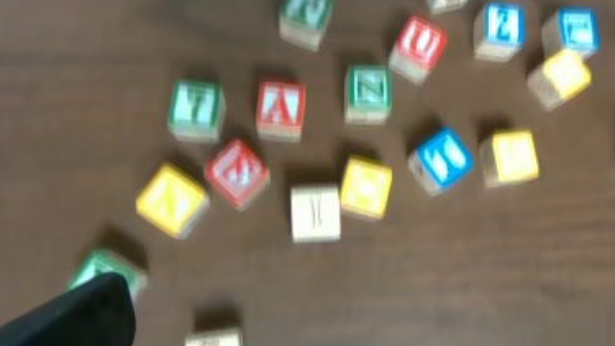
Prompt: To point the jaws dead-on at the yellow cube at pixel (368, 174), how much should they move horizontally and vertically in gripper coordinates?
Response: left by 10 mm, down by 116 mm

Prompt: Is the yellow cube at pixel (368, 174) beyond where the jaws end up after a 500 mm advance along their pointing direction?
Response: no

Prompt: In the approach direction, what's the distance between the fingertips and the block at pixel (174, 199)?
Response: ~196 mm

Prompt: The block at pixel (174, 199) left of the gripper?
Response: yes

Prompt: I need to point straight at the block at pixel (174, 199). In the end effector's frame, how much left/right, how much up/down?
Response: left by 127 mm, down by 116 mm

